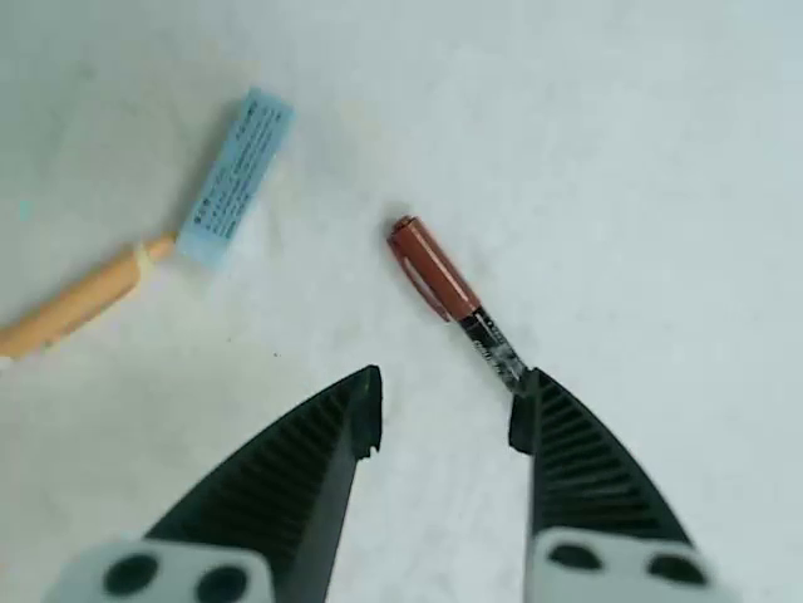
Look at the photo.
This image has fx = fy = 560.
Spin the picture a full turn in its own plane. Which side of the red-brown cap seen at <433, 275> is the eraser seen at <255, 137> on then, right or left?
left
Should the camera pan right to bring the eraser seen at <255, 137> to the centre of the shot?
no
